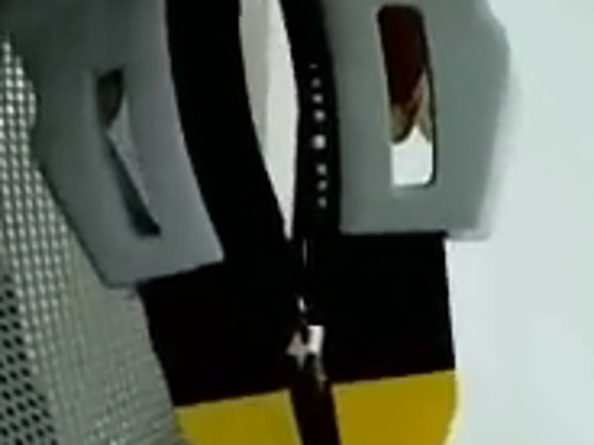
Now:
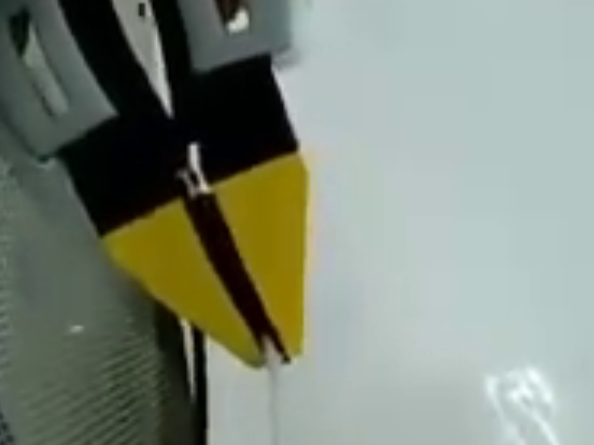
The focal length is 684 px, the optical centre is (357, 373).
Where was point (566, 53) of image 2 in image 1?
out of view
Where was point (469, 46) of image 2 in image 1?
out of view
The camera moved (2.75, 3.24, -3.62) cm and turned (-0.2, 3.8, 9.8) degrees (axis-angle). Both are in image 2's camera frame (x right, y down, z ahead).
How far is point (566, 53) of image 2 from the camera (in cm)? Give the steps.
Same point in image 1: out of view, so can't triangulate
Depth by eye ≈ 48.5 cm
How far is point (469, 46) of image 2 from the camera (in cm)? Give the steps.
Same point in image 1: out of view, so can't triangulate
Depth by eye ≈ 46.7 cm
